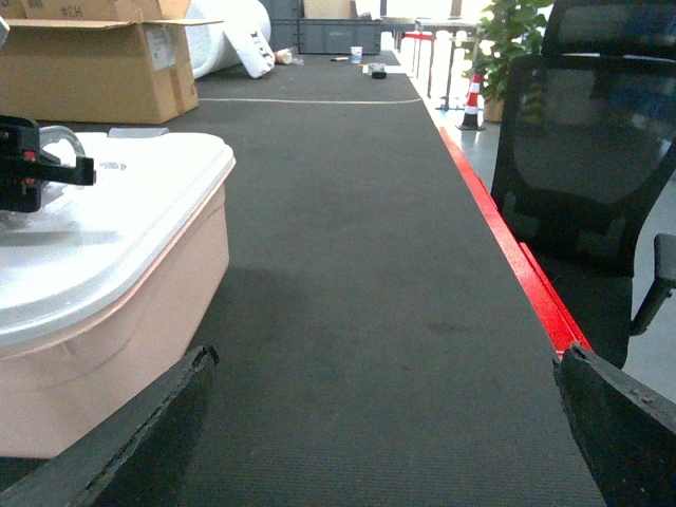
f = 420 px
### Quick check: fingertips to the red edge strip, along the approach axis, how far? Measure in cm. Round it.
29

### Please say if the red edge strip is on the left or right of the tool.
right

